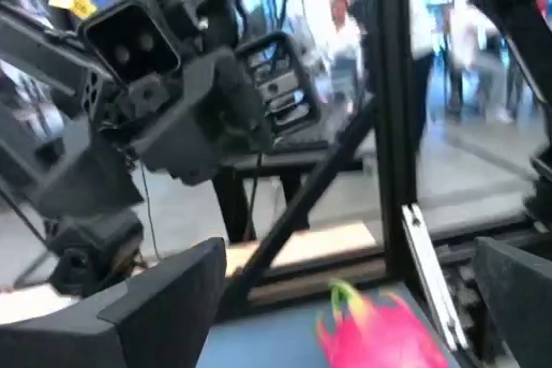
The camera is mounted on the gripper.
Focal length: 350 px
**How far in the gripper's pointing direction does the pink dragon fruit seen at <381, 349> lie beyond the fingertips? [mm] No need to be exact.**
106

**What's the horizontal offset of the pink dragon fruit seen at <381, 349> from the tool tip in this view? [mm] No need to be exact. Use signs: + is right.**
39

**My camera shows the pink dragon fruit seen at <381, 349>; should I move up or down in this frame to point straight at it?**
down

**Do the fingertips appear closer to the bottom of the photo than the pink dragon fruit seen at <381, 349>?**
no

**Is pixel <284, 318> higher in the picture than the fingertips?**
no

